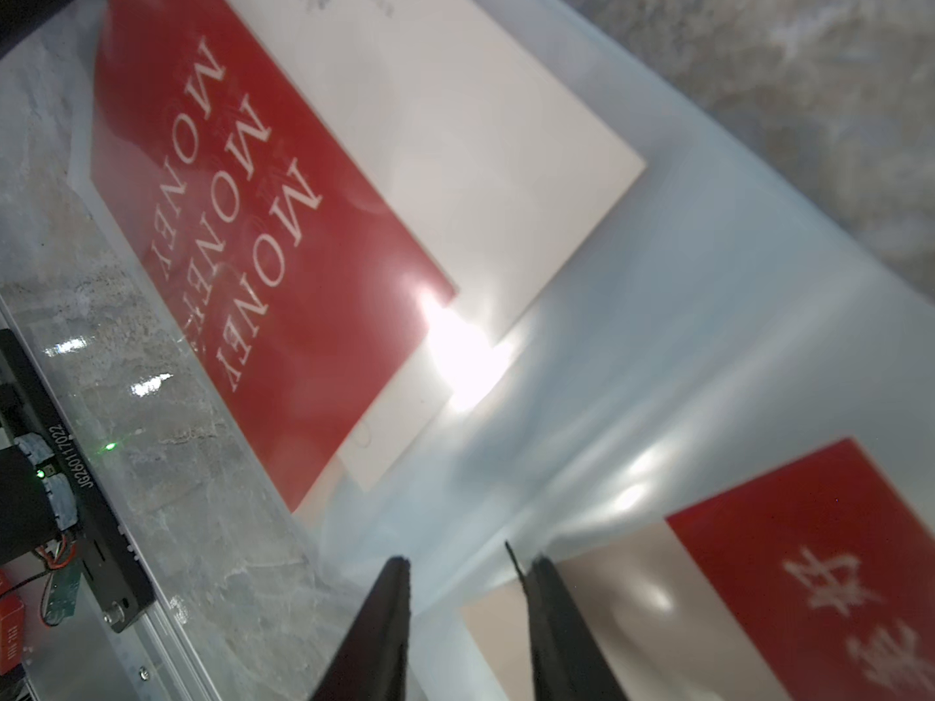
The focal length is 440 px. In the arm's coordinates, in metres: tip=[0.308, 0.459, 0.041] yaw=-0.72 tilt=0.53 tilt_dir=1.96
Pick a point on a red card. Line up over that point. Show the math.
Red card: pixel (288, 268)
Spot straight below the gripper: (520, 520)
Error right in the image: about -0.058 m
Error up in the image: about 0.059 m
Image right, in the arm's axes = (cos(yaw), sin(yaw)) = (cos(-0.72), sin(-0.72)) = (0.752, -0.659)
Image up, in the arm's axes = (-sin(yaw), cos(yaw)) = (0.659, 0.752)
Move = error right * image right + error up * image up = -0.058 * (0.752, -0.659) + 0.059 * (0.659, 0.752) = (-0.005, 0.083) m
Target = tip + move = (0.308, 0.459) + (-0.005, 0.083) = (0.303, 0.542) m
Distance to move = sqrt((-0.005)^2 + 0.083^2) = 0.083 m
Lined up before moving (within 0.02 m)? 0.083 >= 0.02, so no
